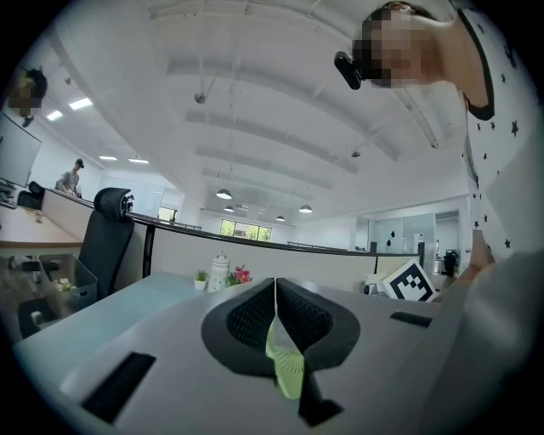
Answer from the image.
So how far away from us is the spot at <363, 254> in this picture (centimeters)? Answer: 95.4
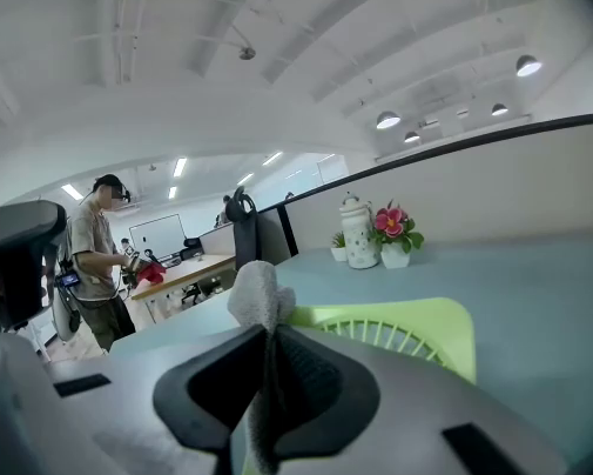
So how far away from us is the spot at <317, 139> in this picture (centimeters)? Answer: 369.2
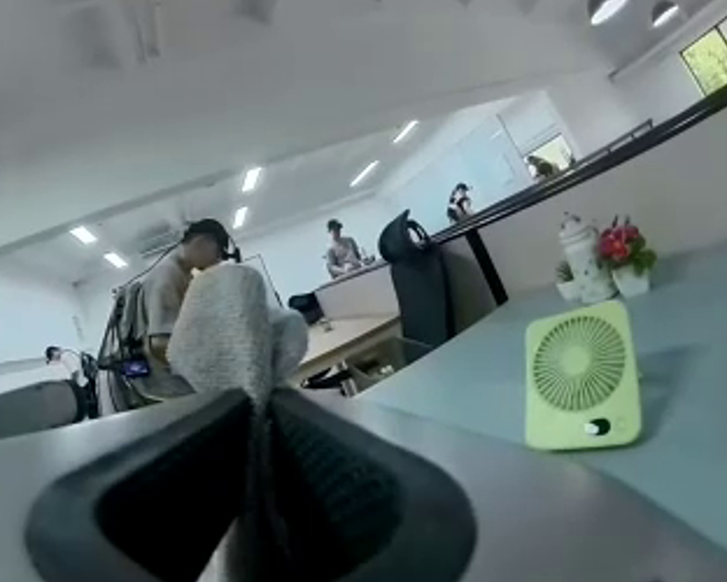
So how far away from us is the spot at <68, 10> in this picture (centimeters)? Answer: 128.5
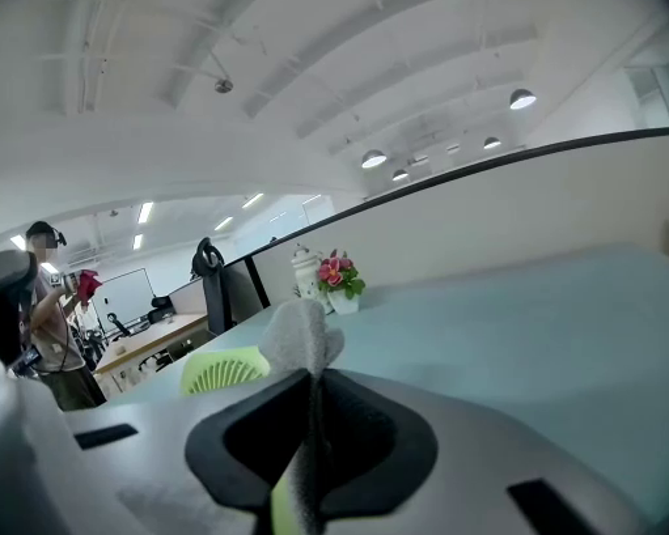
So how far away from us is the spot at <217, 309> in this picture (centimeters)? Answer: 79.3
